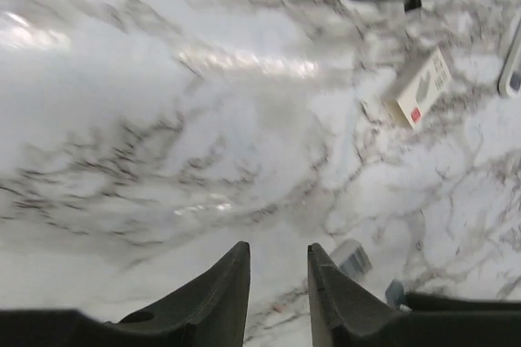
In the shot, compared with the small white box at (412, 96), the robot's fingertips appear lower.
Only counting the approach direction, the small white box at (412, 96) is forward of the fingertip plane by 14.6 cm.
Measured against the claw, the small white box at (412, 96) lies right.
